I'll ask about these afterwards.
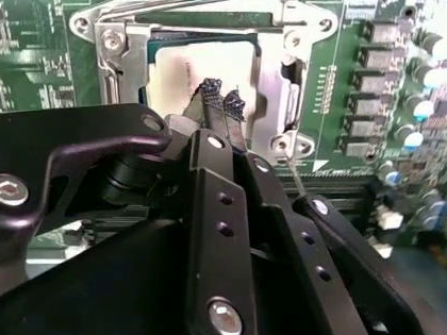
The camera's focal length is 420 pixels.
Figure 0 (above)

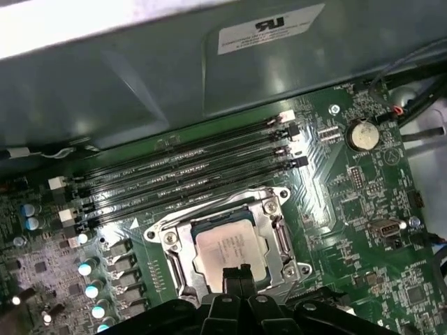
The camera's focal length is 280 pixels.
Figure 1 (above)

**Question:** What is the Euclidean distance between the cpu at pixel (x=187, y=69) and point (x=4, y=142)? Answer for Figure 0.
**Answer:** 95 millimeters

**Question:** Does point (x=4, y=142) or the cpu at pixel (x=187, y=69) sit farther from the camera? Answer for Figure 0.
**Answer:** The cpu at pixel (x=187, y=69)

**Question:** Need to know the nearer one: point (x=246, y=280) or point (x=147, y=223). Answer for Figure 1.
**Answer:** Point (x=246, y=280)

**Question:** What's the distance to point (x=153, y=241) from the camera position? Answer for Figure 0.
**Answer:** 81 millimeters

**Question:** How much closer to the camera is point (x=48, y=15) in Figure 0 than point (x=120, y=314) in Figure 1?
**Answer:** 32 millimeters

